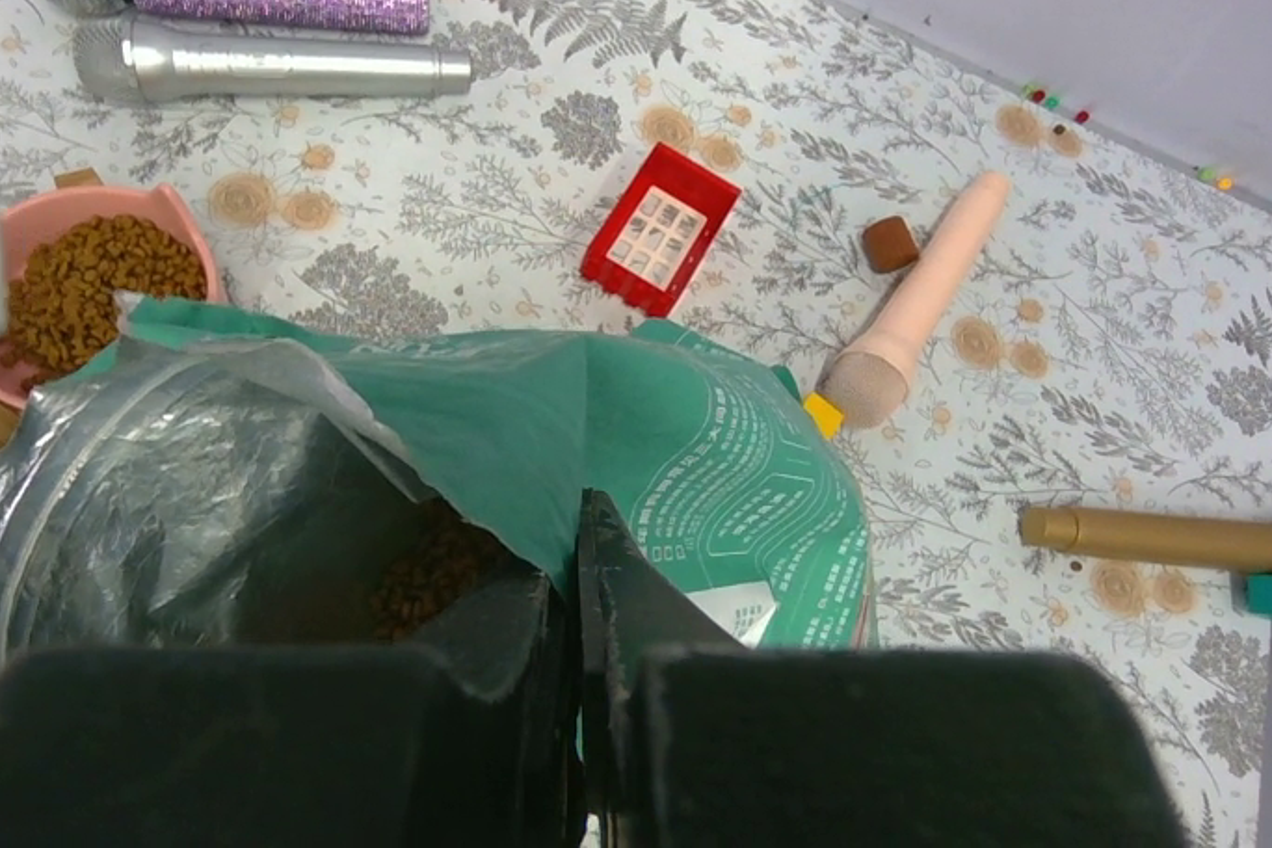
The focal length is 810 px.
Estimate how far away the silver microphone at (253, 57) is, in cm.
47.7
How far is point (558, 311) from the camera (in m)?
0.509
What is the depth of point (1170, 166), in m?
0.649
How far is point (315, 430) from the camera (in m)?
0.200
